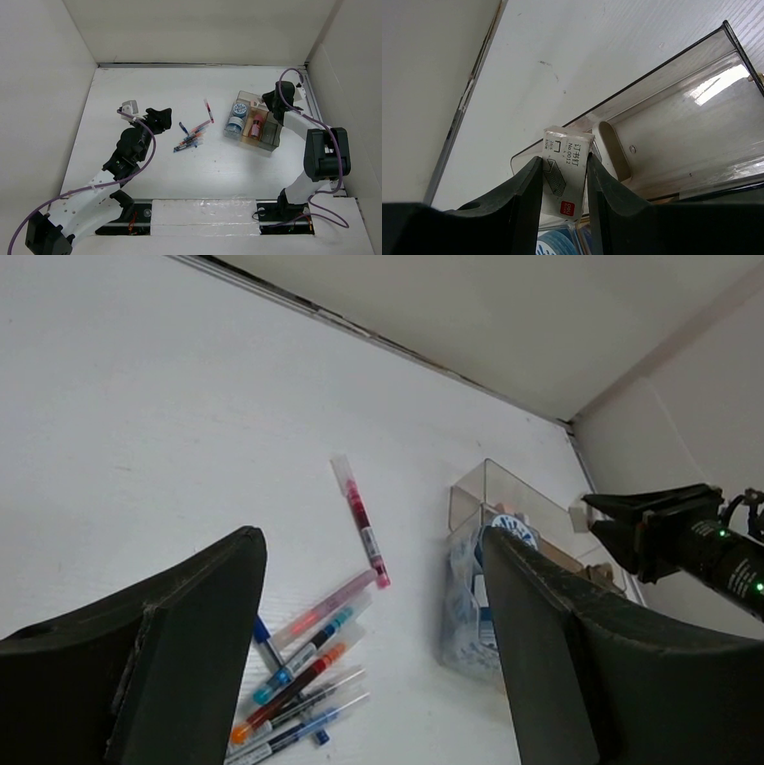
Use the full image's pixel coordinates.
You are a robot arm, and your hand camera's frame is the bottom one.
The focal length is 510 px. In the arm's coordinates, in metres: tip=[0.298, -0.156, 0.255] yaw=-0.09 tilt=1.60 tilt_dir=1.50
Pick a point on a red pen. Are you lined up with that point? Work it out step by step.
Red pen: at (361, 522)
Going straight down, the gripper lands at: (150, 727)
Offset right in the picture ≈ 0.136 m
Offset up in the picture ≈ 0.204 m
Picture right, in the arm's axes = (cos(yaw), sin(yaw)) = (cos(-0.09), sin(-0.09)) = (0.996, -0.090)
Picture up, in the arm's axes = (-sin(yaw), cos(yaw)) = (0.090, 0.996)
Move = offset right × picture right + offset up × picture up = 0.136 × (0.996, -0.090) + 0.204 × (0.090, 0.996) = (0.154, 0.191) m
New position = tip + move = (0.298, -0.156) + (0.154, 0.191) = (0.452, 0.035) m
Distance to move = √(0.154² + 0.191²) = 0.245 m
Lined up (within 0.02 m)? 0.245 ≥ 0.02, so no
